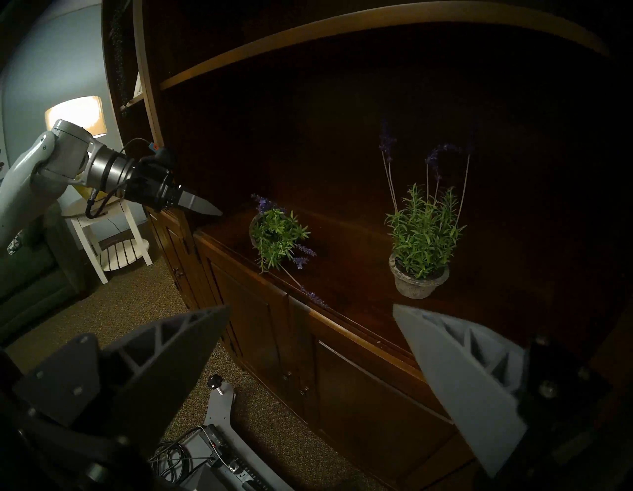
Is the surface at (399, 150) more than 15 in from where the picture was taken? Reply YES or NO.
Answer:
YES.
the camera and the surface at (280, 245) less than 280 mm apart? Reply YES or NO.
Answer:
NO.
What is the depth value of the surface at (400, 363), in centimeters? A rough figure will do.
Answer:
Roughly 33 cm from the viewpoint.
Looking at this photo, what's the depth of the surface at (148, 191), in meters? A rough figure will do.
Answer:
0.39 m or so.
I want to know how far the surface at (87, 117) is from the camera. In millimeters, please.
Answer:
It's roughly 1298 mm from the lens.
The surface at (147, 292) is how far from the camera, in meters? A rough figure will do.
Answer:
I'd say 1.59 m.
